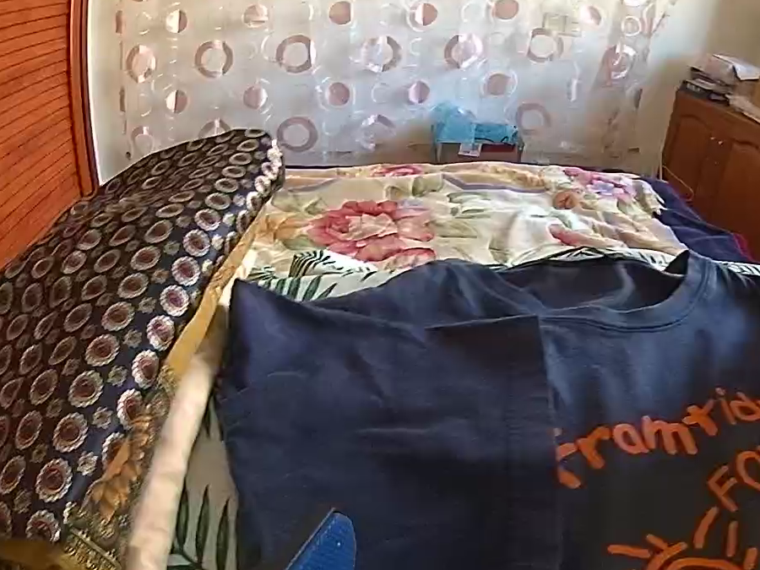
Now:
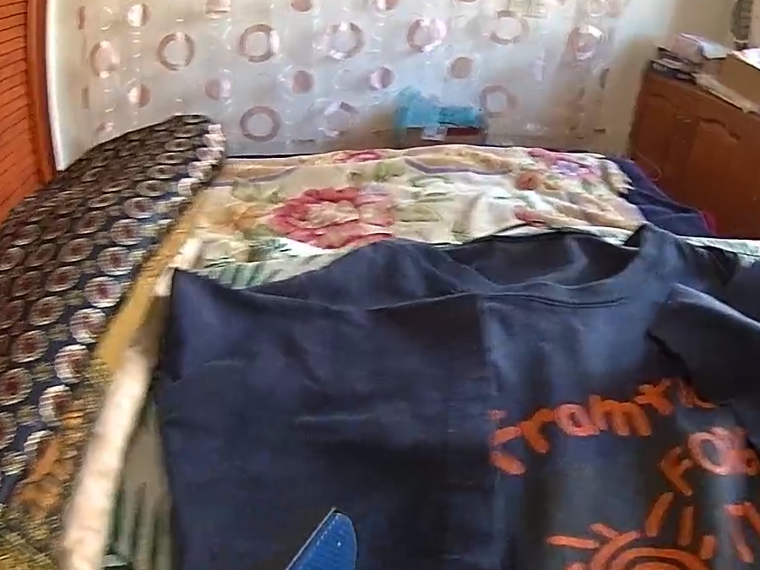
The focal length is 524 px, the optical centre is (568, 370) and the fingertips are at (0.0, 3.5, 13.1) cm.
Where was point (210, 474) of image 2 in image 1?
[277, 481]
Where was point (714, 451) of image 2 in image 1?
[757, 469]
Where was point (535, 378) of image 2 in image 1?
[590, 399]
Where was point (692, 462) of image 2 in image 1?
[736, 480]
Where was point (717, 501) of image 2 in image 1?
[759, 516]
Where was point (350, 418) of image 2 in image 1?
[413, 432]
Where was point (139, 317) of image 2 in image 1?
[205, 326]
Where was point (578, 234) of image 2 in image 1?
[625, 260]
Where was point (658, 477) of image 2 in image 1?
[705, 493]
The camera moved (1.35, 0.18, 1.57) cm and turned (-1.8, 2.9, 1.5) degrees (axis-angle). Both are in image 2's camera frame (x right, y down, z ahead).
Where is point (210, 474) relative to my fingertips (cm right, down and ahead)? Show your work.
Same point in image 1: (277, 481)
Lens distortion: too large to triangulate
Estimated depth ≈ 16.8 cm
Right of the camera ≈ -14.1 cm
Down from the camera ≈ 4.1 cm
From the fingertips = (right, down, depth) - fingertips = (-14.1, 4.1, 16.8) - (0.0, 3.5, 13.1) = (-14.1, 0.6, 3.7) cm
Between the fingers? no
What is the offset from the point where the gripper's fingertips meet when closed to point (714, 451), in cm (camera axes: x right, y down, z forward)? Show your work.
Same point in image 1: (757, 469)
Lens distortion: too large to triangulate
Estimated depth ≈ 23.2 cm
Right of the camera ≈ 6.7 cm
Down from the camera ≈ 3.7 cm
From the fingertips = (right, down, depth) - fingertips = (6.7, 3.7, 23.2) - (0.0, 3.5, 13.1) = (6.7, 0.2, 10.1) cm
Between the fingers? no
